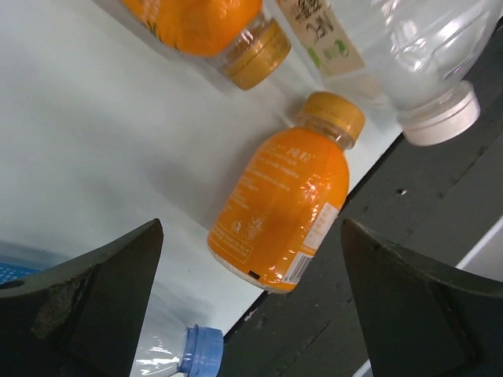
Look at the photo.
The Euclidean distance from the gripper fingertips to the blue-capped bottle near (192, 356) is 11.1 cm.
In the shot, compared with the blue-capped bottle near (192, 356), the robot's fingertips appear higher.
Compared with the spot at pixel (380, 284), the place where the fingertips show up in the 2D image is higher.
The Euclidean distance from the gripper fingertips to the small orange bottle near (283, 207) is 2.5 cm.
